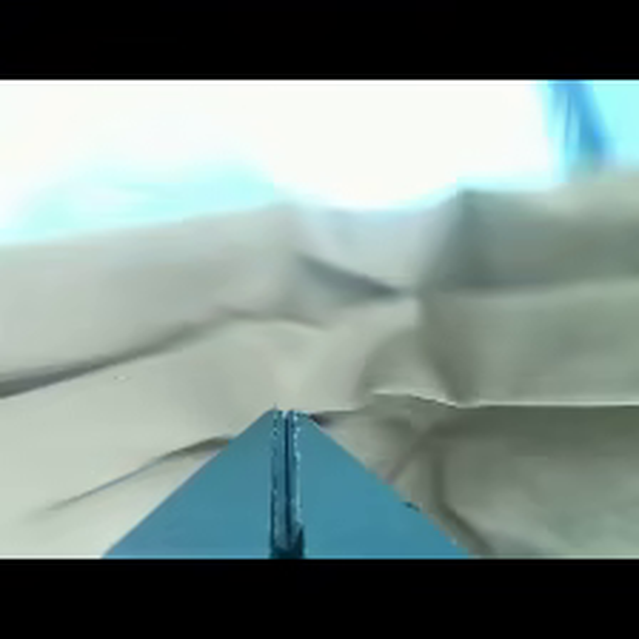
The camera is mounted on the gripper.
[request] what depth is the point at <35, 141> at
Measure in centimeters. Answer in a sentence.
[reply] The distance between the lens and the point at <35, 141> is 20.7 cm.
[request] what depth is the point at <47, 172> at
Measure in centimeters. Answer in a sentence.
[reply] The distance between the lens and the point at <47, 172> is 21.2 cm.
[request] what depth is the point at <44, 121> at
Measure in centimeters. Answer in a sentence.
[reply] The distance between the lens and the point at <44, 121> is 20.8 cm.
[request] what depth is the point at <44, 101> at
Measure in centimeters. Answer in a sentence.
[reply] The distance between the lens and the point at <44, 101> is 20.6 cm.
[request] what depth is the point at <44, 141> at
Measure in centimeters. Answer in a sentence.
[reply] The distance between the lens and the point at <44, 141> is 20.9 cm.
